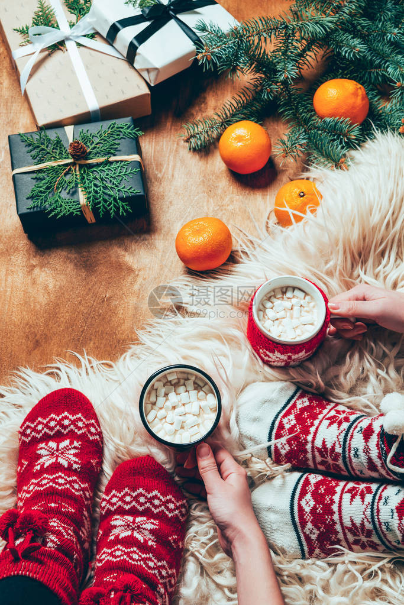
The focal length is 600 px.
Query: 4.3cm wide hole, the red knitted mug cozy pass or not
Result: no
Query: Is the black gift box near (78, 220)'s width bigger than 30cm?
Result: no
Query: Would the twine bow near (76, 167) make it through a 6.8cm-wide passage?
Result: no
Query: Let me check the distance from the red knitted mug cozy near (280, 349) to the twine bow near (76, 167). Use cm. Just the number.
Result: 33.0
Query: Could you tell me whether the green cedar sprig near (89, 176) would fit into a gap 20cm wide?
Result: yes
